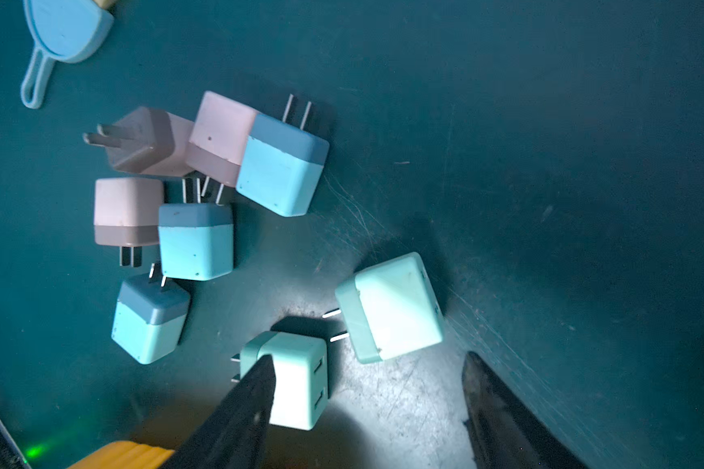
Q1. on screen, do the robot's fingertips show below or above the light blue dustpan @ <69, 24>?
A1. Below

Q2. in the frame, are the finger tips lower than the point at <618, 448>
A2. No

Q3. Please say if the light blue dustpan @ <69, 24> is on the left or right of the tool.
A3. Left

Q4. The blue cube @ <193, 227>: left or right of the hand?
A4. Left

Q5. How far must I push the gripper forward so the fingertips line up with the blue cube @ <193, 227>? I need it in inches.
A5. Approx. 3.3 in

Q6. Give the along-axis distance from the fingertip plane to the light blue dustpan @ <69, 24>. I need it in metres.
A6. Approx. 0.215 m

